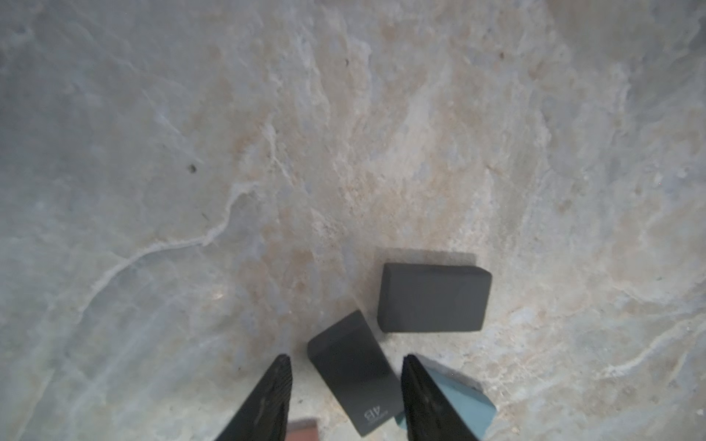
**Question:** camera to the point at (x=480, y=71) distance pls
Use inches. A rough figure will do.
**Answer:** 4

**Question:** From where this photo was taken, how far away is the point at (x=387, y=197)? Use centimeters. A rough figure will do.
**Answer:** 10

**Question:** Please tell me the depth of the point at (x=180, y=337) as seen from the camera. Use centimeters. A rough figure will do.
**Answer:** 9

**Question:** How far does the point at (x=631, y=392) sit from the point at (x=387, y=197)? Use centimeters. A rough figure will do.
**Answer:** 19

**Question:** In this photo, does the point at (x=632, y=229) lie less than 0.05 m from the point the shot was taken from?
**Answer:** No.

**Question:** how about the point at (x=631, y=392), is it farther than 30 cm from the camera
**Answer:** No.

